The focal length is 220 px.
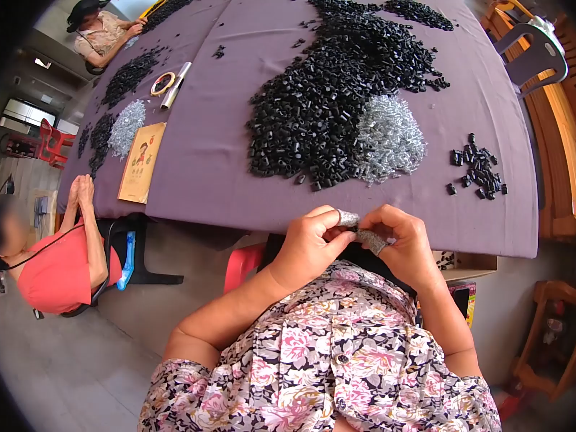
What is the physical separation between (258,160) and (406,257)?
0.28 meters

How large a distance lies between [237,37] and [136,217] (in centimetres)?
67.5

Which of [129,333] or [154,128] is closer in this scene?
[154,128]

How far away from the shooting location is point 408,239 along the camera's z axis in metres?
0.23

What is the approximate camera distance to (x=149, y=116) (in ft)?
1.71

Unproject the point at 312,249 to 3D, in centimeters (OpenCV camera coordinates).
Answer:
(2.8, 3.9, 25.8)

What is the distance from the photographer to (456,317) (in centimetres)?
23.1

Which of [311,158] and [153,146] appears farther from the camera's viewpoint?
[153,146]

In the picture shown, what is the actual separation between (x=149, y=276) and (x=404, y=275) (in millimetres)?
1020

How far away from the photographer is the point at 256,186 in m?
0.38

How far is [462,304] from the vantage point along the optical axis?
609 mm

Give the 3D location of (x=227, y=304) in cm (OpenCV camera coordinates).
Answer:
(-8.7, 12.3, 28.6)

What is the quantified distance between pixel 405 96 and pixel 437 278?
0.34 metres

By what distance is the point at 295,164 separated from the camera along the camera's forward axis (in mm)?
358

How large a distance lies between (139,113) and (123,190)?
0.25 metres

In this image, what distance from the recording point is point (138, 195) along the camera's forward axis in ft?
1.49

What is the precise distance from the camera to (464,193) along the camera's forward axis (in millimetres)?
303

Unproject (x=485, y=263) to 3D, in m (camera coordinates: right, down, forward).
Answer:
(0.905, 0.208, 0.695)

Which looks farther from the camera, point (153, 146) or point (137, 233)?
point (137, 233)

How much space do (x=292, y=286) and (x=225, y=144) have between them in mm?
291

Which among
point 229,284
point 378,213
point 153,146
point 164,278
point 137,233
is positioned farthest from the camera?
point 164,278

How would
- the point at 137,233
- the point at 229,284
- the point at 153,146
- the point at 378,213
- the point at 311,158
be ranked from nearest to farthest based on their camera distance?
the point at 378,213
the point at 311,158
the point at 229,284
the point at 153,146
the point at 137,233

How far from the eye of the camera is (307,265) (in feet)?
0.85
